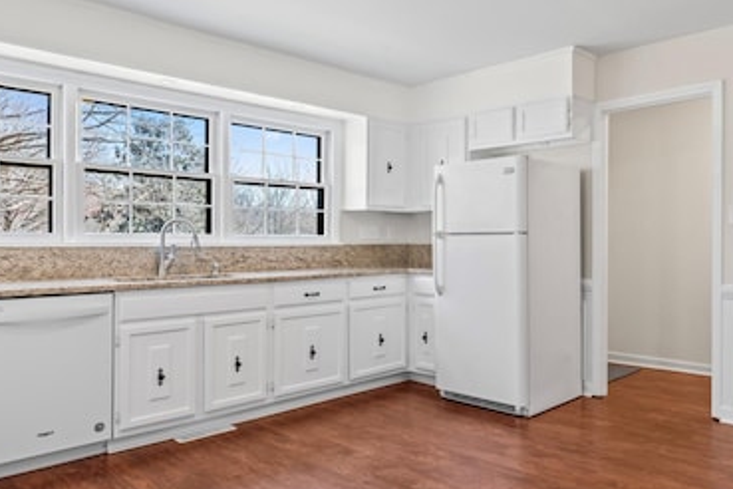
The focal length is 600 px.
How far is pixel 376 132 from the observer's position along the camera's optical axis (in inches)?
198

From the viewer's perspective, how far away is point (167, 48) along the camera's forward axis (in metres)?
3.88

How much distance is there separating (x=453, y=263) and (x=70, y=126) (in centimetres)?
252

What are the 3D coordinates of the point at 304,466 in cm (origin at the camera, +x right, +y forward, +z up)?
(-29, 311, -111)

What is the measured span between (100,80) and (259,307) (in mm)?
1700

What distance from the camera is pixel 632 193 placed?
518 centimetres

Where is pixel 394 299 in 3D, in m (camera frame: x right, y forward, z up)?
(0.24, 4.75, -0.43)

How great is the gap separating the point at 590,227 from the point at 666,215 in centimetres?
130

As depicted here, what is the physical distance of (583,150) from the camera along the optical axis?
4182 mm

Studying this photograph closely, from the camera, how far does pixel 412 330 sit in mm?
4818

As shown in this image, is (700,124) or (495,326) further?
(700,124)

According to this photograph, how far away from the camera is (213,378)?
375 cm

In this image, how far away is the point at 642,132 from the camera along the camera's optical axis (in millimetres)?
5079

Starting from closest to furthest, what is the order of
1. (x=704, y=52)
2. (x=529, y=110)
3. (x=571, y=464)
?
(x=571, y=464) → (x=704, y=52) → (x=529, y=110)

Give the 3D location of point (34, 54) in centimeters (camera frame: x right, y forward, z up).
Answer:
(-177, 352, 104)

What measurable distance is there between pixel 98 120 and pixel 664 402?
4.18m

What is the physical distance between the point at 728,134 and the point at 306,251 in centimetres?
315

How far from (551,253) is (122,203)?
2805 millimetres

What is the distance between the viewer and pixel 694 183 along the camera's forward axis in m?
4.80

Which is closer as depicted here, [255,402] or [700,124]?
[255,402]

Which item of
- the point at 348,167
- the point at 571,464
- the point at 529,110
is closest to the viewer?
the point at 571,464

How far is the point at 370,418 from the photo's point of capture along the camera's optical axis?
3.88 m

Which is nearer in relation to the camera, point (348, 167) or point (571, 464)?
point (571, 464)
